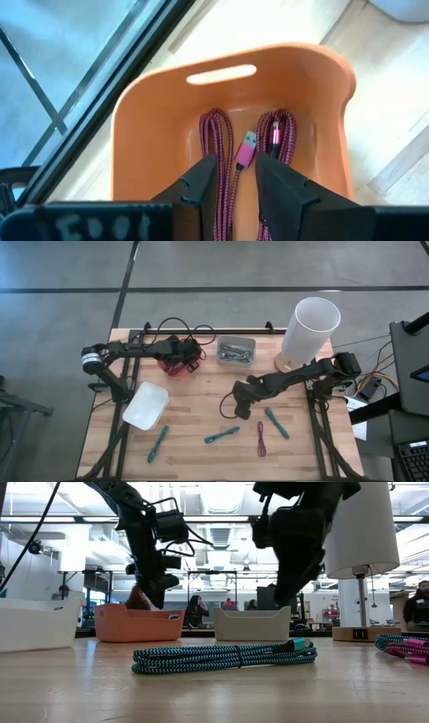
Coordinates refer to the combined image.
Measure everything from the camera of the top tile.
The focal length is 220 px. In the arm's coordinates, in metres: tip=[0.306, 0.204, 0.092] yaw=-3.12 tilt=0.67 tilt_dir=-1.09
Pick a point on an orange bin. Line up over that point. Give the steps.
Orange bin: pixel (148, 140)
Going straight down, the gripper lands at: (261, 168)
Offset right in the picture ≈ -0.082 m
Offset up in the picture ≈ 0.022 m
Picture right, in the arm's axes = (cos(yaw), sin(yaw)) = (cos(-3.12), sin(-3.12)) = (-1.000, -0.022)
Picture up, in the arm's axes = (-sin(yaw), cos(yaw)) = (0.022, -1.000)
Move = offset right × picture right + offset up × picture up = -0.082 × (-1.000, -0.022) + 0.022 × (0.022, -1.000) = (0.082, -0.020) m
Goal = tip + move = (0.306, 0.204) + (0.082, -0.020) = (0.388, 0.184) m
Distance to move = √(0.082² + (-0.020)²) = 0.084 m
Lined up before moving (within 0.02 m)? 0.084 ≥ 0.02, so no
